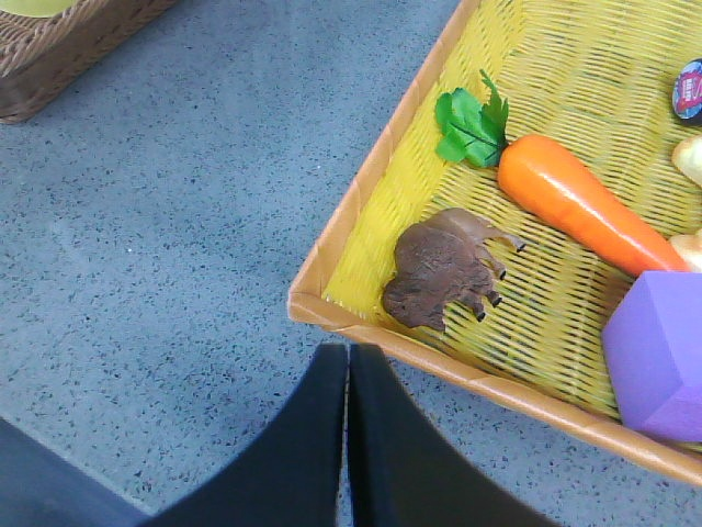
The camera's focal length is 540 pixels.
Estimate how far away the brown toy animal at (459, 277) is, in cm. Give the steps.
Real size ≈ 5.9 cm
Opposite edges: (395, 249), (499, 295)
Size in the image = √((499 − 395)² + (295 − 249)²) = 114 px
Depth = focal length × real size / size in the image = 540 × 5.9 / 114 = 27.9 cm
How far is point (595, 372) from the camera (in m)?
0.283
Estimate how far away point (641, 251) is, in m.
0.302
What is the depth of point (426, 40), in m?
0.450
